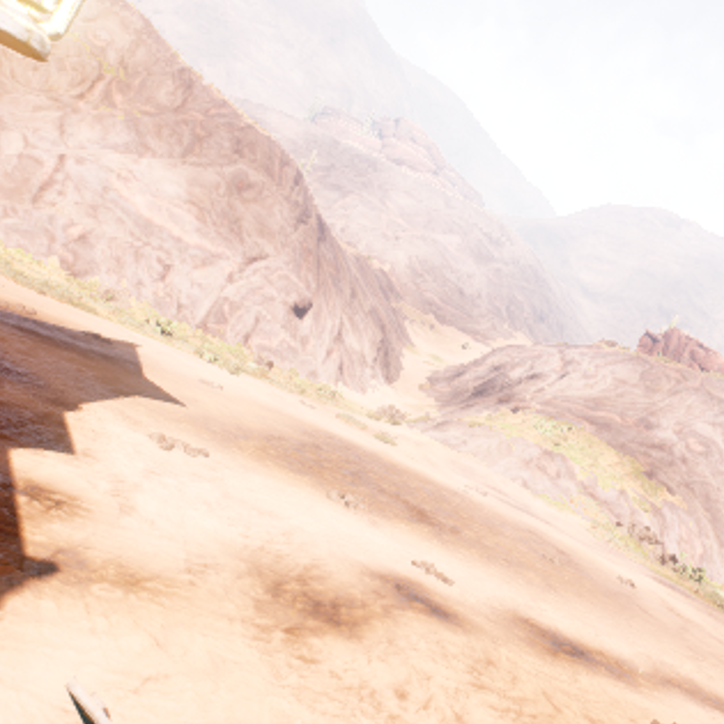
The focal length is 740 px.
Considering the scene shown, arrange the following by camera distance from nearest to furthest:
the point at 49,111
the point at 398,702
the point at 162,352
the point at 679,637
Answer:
the point at 398,702 → the point at 679,637 → the point at 162,352 → the point at 49,111

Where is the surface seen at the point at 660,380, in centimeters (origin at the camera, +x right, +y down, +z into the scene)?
(1388, 80, 3286)

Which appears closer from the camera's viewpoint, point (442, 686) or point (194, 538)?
point (442, 686)

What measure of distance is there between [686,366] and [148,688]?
121 feet

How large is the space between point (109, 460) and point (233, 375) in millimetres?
13948

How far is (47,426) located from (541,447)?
1946cm

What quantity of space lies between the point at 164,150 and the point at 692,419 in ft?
80.4

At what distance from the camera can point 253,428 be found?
14.3 meters

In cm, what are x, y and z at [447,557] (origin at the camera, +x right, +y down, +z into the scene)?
(125, 256, 1056)

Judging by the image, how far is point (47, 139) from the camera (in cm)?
2779

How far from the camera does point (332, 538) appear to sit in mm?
8508

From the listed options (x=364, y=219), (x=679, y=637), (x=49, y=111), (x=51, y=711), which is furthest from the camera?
(x=364, y=219)

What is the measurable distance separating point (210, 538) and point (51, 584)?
219cm

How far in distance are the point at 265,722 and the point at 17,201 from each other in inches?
997

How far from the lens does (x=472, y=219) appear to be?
68.8m

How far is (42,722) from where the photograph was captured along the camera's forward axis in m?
3.78

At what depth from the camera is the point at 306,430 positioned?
17.2 meters

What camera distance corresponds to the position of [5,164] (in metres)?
26.4

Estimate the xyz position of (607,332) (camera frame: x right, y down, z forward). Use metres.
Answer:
(26.74, -3.35, 76.91)

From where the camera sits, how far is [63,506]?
6424mm

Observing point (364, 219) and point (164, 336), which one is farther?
point (364, 219)

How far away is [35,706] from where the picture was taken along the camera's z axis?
3868 millimetres
